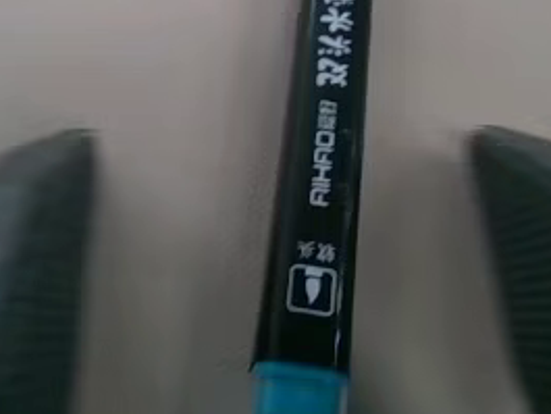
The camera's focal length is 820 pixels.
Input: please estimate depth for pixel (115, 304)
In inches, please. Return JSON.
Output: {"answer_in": 3.6}
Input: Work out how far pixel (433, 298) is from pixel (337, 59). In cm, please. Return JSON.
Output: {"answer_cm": 3.1}
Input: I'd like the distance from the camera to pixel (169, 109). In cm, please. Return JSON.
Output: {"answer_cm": 10.0}
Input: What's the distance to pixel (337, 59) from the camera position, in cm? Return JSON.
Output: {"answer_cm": 10.1}
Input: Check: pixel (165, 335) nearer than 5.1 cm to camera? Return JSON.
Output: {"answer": false}
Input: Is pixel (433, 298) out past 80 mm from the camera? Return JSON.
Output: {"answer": true}
